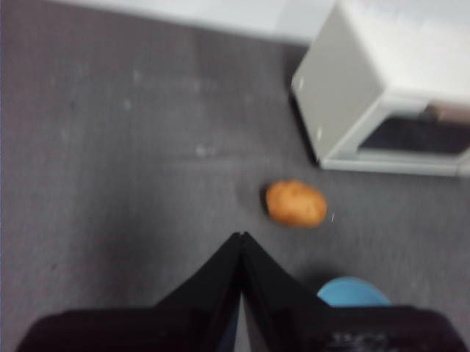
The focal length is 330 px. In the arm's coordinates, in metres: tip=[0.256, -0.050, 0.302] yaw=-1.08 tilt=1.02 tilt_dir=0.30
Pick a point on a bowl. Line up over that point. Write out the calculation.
Bowl: pixel (352, 291)
Spot straight below the gripper: below the picture
Offset right in the picture ≈ 0.218 m
Offset up in the picture ≈ 0.082 m
Picture right, in the arm's axes = (cos(yaw), sin(yaw)) = (cos(-1.08), sin(-1.08)) = (0.471, -0.882)
Picture up, in the arm's axes = (-sin(yaw), cos(yaw)) = (0.882, 0.471)
Move = offset right * picture right + offset up * picture up = 0.218 * (0.471, -0.882) + 0.082 * (0.882, 0.471) = (0.175, -0.154) m
Goal = tip + move = (0.256, -0.050) + (0.175, -0.154) = (0.431, -0.204) m
Distance to move = sqrt(0.175^2 + (-0.154)^2) = 0.233 m
Lined up already (within 0.02 m)? 0.233 >= 0.02, so no
